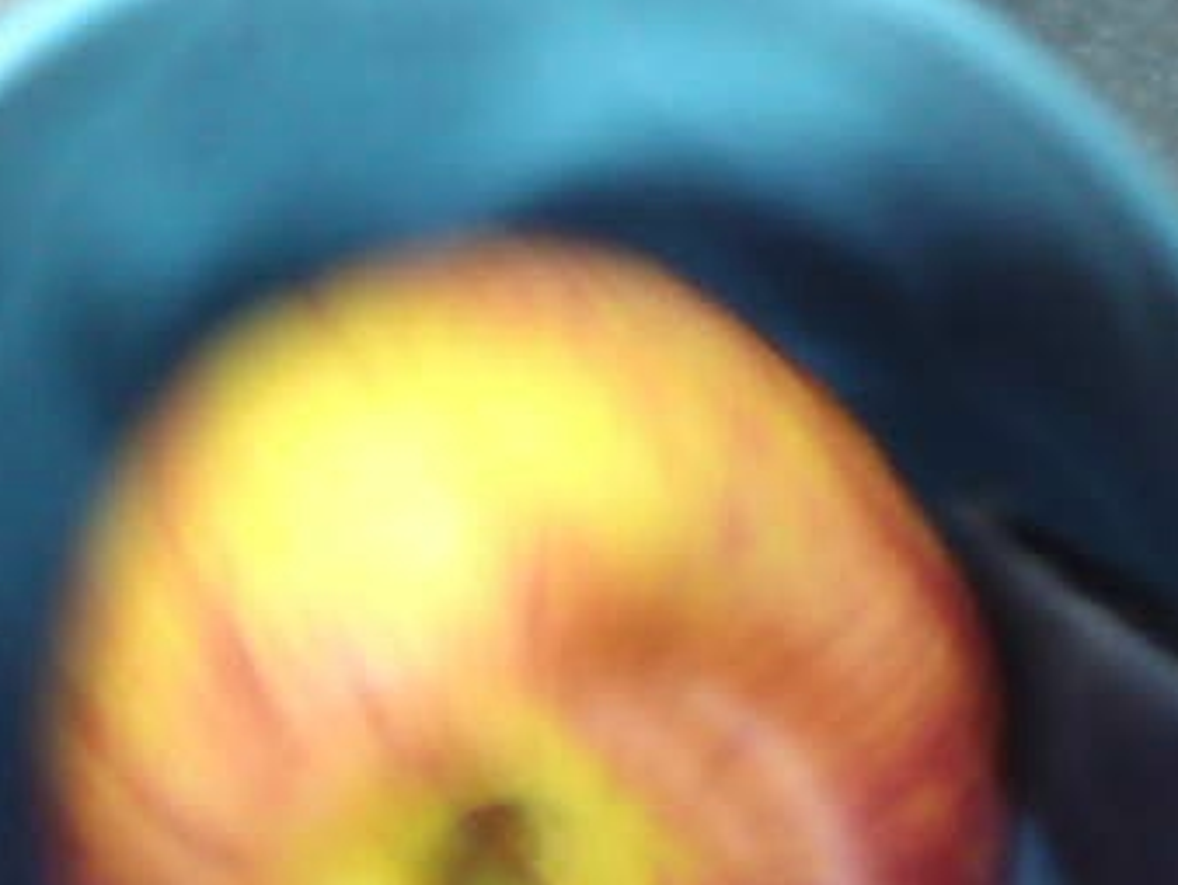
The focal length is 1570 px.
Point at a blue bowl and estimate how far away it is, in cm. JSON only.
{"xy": [332, 64], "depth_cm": 14.2}
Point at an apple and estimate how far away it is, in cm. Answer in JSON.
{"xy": [503, 614], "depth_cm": 10.6}
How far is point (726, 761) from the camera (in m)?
0.105
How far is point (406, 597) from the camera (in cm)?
10.7
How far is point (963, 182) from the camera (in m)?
0.127
